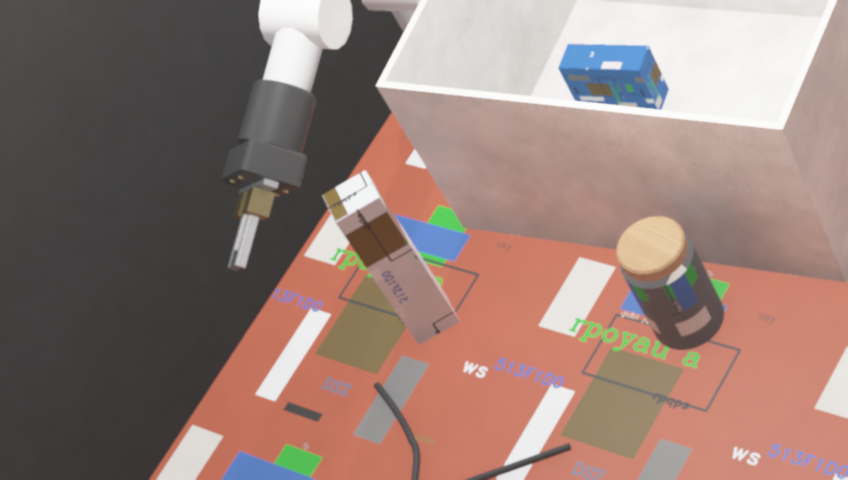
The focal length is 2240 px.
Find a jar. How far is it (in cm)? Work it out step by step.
Position in the image: (670, 283)
Edge pixels: (636, 300), (703, 266)
Apparent size = √((703 - 636)² + (300 - 266)²) = 75 px
Actual size ≈ 6.5 cm
Distance from the camera = focal length × actual size / apparent size = 2240 × 6.5 / 75 = 194.1 cm
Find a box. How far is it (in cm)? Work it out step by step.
Position in the image: (390, 257)
Edge pixels: (369, 272), (412, 244)
Apparent size = √((412 - 369)² + (272 - 244)²) = 51 px
Actual size ≈ 4.7 cm
Distance from the camera = focal length × actual size / apparent size = 2240 × 4.7 / 51 = 206.4 cm
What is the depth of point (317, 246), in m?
2.252
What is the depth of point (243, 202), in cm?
201.4
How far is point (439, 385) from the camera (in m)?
2.086
